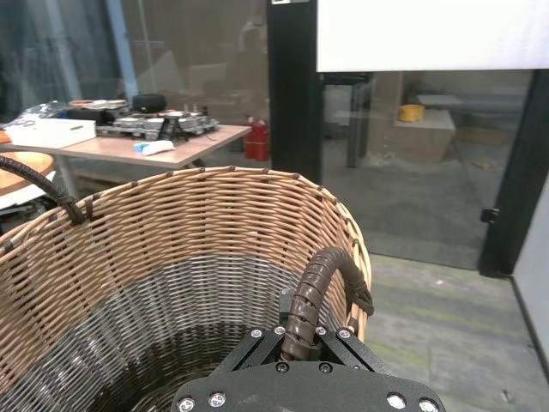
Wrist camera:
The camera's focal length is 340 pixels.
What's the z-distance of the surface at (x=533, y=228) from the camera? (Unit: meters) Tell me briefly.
The camera is 1.55 m from the surface at (x=533, y=228).
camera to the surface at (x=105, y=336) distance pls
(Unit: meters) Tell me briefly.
About 0.39 m.
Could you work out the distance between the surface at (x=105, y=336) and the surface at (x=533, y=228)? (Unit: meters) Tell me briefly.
roughly 1.82 m
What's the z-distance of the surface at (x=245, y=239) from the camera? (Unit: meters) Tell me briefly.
I'd say 0.44 m.
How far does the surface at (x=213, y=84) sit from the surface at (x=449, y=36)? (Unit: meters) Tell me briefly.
Around 1.31 m, point to point.
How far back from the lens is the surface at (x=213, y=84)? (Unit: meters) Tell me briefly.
The camera is 2.08 m from the surface at (x=213, y=84).
